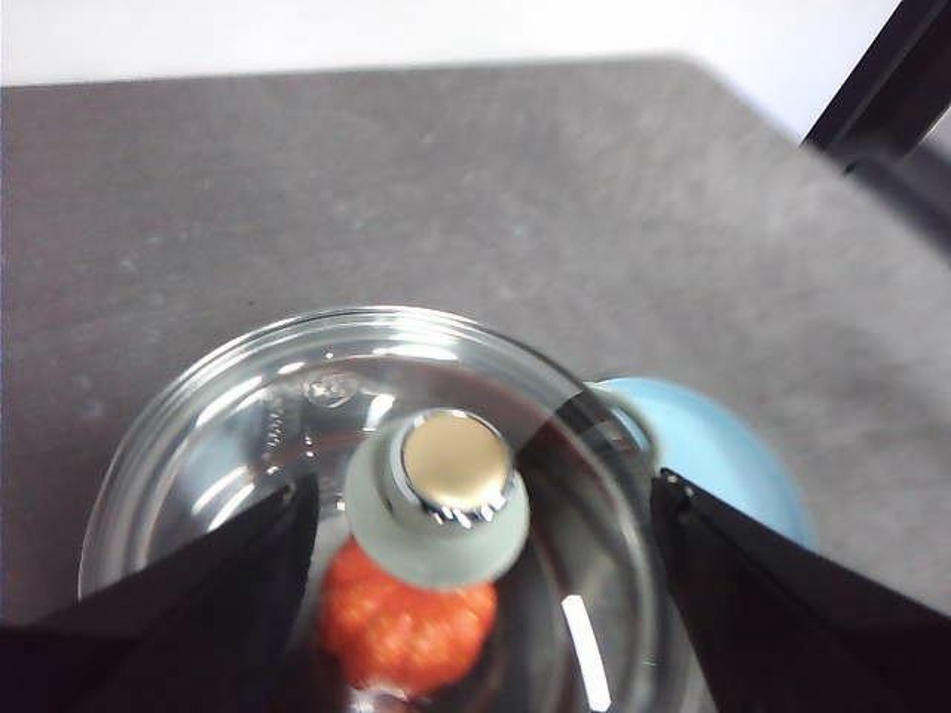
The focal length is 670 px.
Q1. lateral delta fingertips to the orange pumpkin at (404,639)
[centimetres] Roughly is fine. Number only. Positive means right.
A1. -3

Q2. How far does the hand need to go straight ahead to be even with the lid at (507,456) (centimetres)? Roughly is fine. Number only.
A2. 11

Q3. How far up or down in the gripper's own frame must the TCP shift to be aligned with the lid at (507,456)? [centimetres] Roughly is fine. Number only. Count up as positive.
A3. -5

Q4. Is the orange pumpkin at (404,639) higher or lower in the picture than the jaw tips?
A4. lower

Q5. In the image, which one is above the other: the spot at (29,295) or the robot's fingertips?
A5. the spot at (29,295)

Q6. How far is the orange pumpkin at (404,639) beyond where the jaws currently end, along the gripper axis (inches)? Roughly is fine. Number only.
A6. 4

